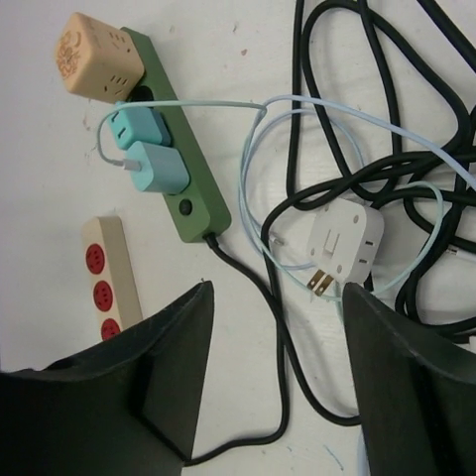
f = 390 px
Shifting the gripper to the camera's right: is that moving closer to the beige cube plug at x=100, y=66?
no
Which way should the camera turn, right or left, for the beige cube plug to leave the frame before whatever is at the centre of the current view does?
right
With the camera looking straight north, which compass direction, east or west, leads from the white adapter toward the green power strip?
west
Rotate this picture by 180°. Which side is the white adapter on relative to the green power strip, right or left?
left
